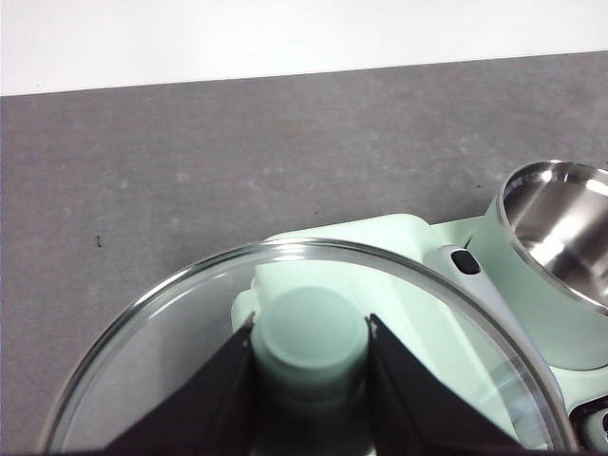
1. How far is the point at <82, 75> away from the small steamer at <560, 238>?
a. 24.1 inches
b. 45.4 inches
a. 24.1 inches
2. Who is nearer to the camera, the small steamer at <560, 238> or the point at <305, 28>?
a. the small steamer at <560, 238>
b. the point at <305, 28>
a. the small steamer at <560, 238>
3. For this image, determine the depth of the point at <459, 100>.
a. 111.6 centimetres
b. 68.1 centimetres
b. 68.1 centimetres
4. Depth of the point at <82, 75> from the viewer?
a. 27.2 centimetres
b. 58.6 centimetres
b. 58.6 centimetres
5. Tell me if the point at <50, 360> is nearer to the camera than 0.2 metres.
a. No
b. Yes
a. No
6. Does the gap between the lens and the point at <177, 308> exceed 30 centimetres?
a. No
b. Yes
a. No
